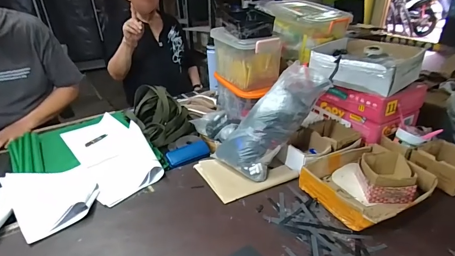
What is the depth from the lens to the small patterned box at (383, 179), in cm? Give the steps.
Edges: (356, 175), (416, 175)
Actual span across the view ≈ 17.7 cm
Span in the image = 416 - 356 = 60 px
Focal length ≈ 310 px
Distance = focal length × actual span / span in the image = 310 × 17.7 / 60 = 91.5 cm
